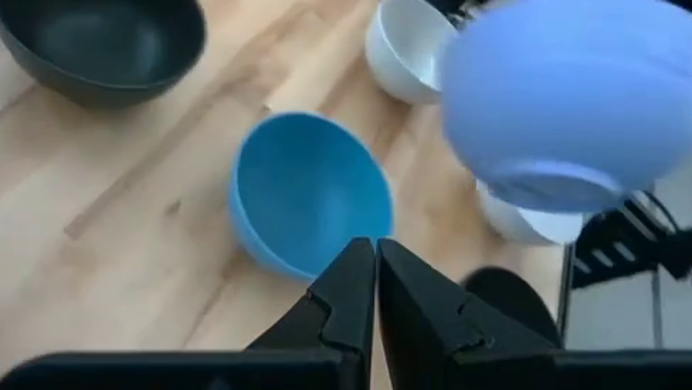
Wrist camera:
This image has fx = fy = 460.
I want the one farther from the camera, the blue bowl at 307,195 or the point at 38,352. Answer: The blue bowl at 307,195.
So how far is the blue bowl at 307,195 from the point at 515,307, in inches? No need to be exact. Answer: 10 inches.
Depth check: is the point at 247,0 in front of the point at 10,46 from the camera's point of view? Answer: No.
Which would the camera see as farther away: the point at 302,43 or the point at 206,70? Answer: The point at 302,43.
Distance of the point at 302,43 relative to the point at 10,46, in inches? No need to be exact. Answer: 12 inches.
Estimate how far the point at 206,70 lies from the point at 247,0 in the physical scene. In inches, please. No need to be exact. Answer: 5 inches.
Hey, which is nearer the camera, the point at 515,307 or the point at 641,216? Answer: The point at 515,307.
